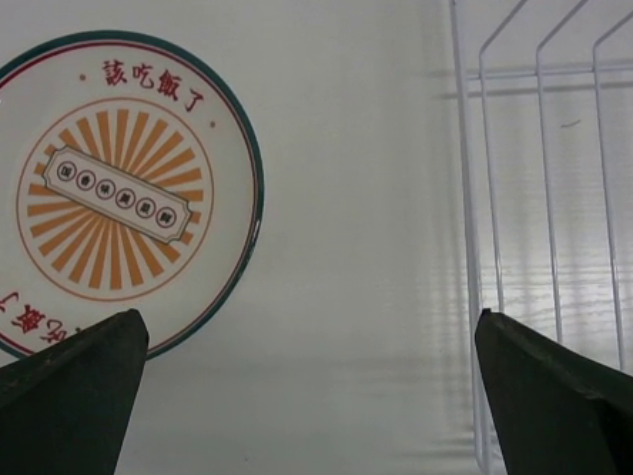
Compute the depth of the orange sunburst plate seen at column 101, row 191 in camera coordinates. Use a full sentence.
The depth of the orange sunburst plate seen at column 101, row 191 is 34.1 cm.
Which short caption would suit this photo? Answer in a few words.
Patterned plate beside a white wire rack
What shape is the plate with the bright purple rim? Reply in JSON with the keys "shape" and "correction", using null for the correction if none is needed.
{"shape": "round", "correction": "The plate's rim is dark green, not bright purple."}
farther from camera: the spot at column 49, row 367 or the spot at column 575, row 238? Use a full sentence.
In this photo, of the spot at column 49, row 367 and the spot at column 575, row 238, the more distant one is the spot at column 575, row 238.
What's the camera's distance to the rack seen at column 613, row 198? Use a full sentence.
The depth at the rack seen at column 613, row 198 is 31.2 cm.
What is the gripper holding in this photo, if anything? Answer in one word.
Nothing
